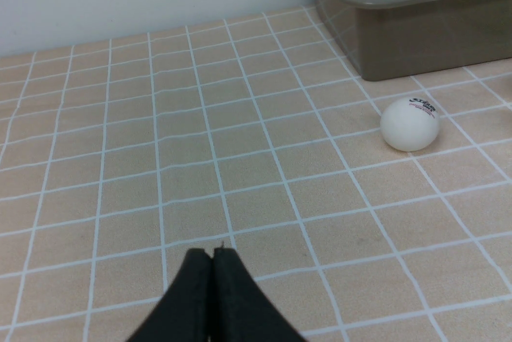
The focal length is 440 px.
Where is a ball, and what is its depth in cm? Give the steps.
Location: (409, 121)
Opposite edges: (409, 97), (409, 151)
Apparent size = 151 - 97 = 54 px
Actual size ≈ 3.8 cm
Distance = focal length · actual size / apparent size = 440 · 3.8 / 54 = 31.0 cm
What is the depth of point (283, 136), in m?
0.35
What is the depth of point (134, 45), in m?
0.50
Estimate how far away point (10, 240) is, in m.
0.31
